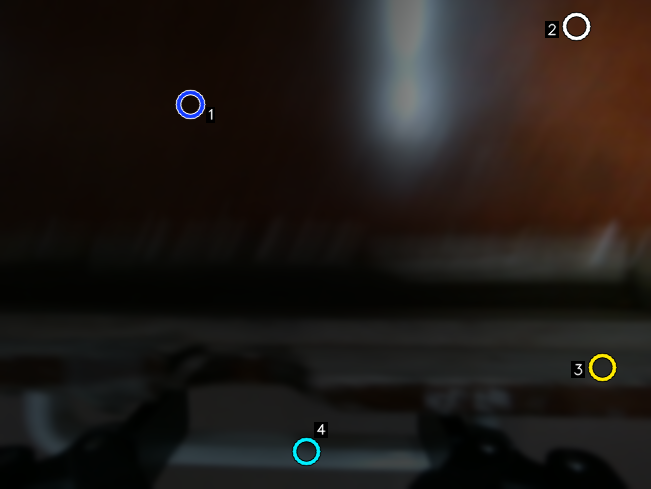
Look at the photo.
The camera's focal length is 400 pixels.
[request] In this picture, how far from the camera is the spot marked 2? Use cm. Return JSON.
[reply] {"result_cm": 9.2}
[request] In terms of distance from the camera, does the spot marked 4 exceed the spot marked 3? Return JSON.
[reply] {"result": true}
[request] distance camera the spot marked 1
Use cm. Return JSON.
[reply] {"result_cm": 10.0}
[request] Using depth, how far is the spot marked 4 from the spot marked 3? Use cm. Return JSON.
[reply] {"result_cm": 11.0}
